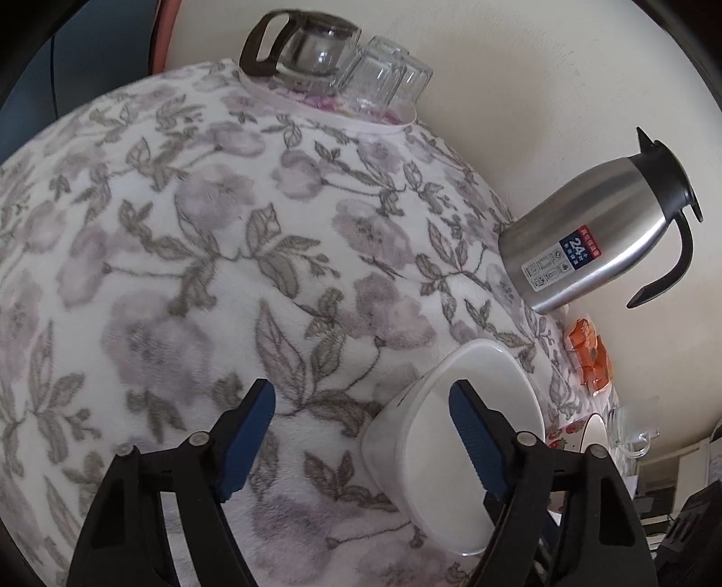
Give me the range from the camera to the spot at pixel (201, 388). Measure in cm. 12.8 cm.
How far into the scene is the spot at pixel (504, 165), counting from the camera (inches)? 14.2 in.
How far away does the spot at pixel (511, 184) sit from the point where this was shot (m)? 0.372 m.
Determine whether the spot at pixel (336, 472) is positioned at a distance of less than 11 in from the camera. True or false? True.
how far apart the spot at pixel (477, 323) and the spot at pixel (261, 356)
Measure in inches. 7.2 in.
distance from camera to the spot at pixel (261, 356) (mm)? 149 mm.
